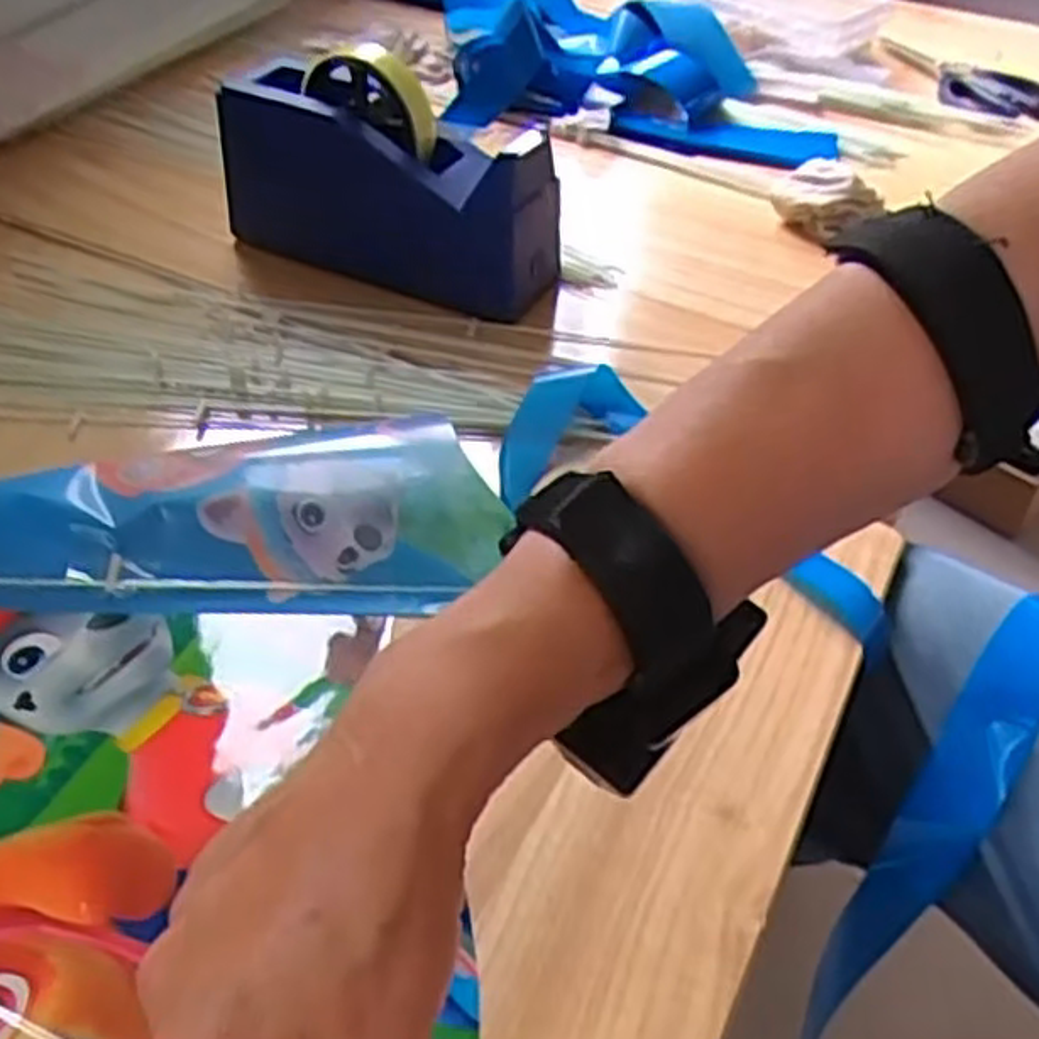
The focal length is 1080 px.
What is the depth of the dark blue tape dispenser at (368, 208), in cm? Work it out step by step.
Opposite edges: (218, 130), (559, 238)
True size: about 21.2 cm
Size in the image = sqrt((559 - 218)^2 + (238 - 130)^2) = 358 px
Distance from the camera = focal length * true size / size in the image = 1080 * 21.2 / 358 = 64.0 cm
